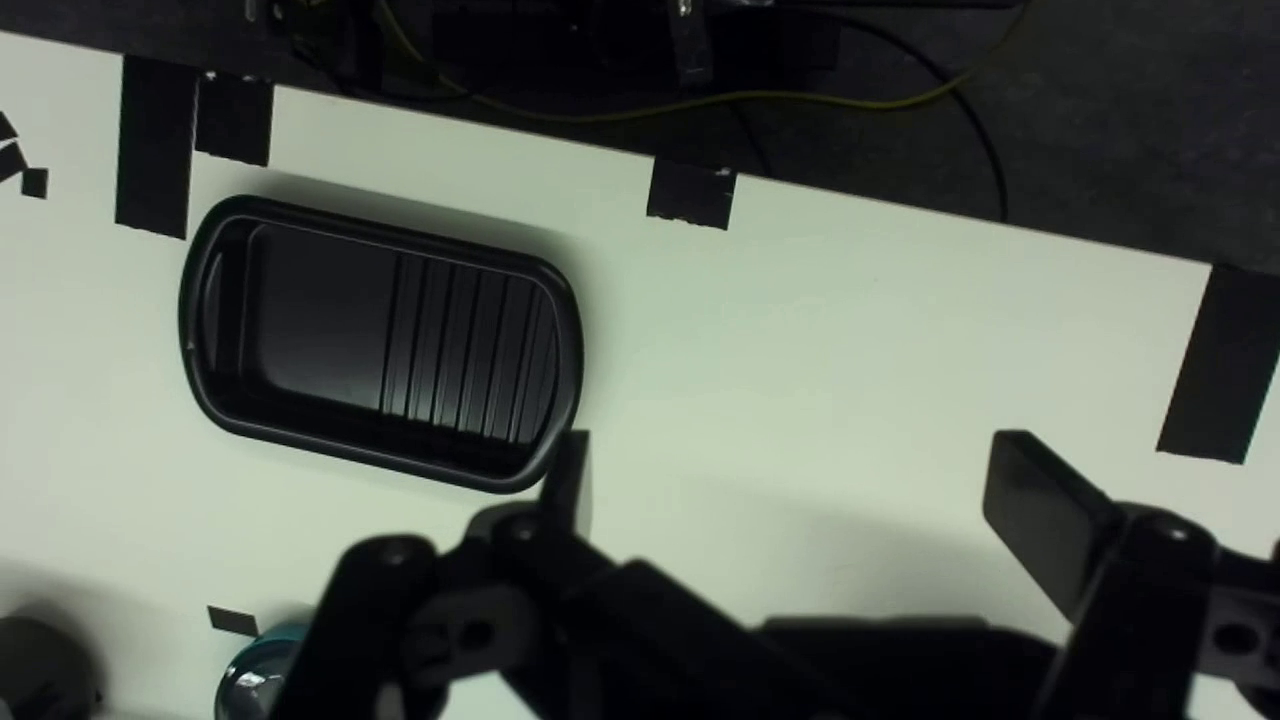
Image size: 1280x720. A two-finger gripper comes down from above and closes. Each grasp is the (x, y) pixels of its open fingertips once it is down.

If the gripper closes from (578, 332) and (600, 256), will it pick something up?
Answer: No

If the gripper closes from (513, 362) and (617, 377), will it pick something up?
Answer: Yes

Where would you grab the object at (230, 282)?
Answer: [[413, 279], [430, 203]]

